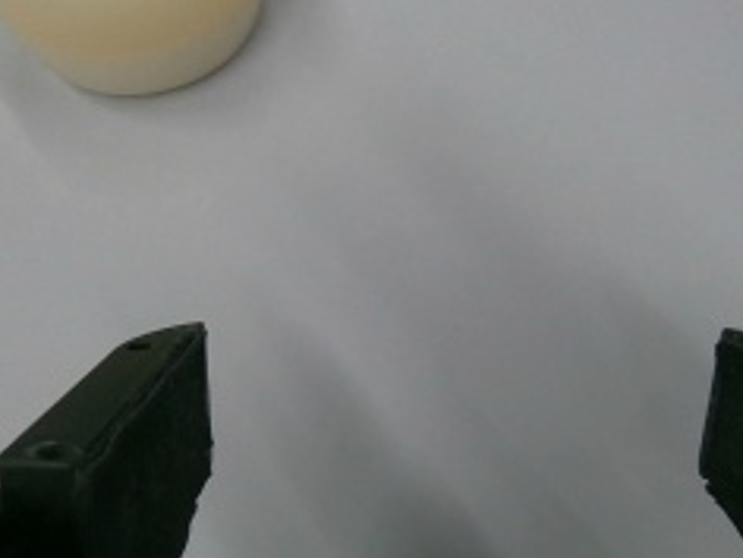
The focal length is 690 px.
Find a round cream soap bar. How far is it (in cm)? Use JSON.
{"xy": [133, 4], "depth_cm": 14.7}
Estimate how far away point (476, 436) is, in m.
0.142
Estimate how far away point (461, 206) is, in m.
0.160
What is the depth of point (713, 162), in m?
0.161
